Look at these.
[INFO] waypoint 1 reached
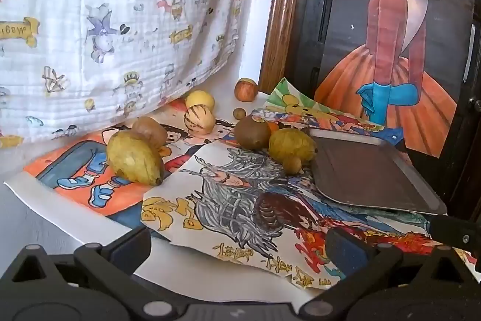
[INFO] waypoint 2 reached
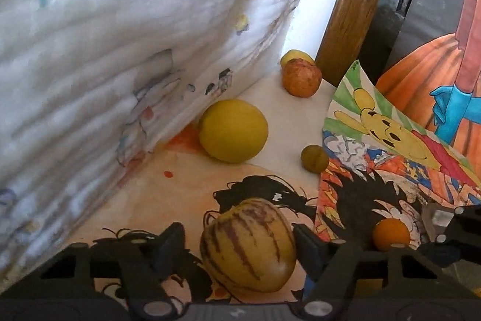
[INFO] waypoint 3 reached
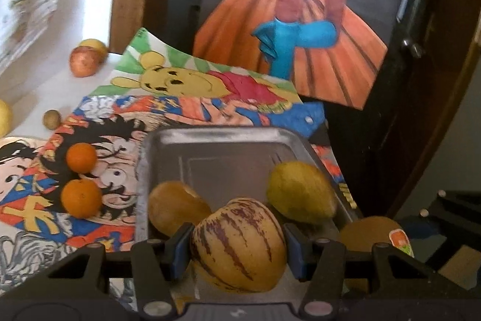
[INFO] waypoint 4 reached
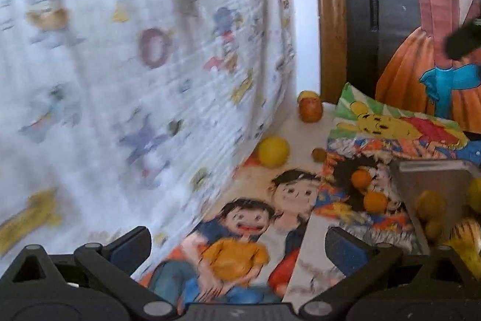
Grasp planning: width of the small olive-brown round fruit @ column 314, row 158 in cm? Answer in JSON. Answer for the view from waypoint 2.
{"result_cm": 2.9}
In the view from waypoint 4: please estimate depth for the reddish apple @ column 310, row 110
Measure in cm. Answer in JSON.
{"result_cm": 64.0}
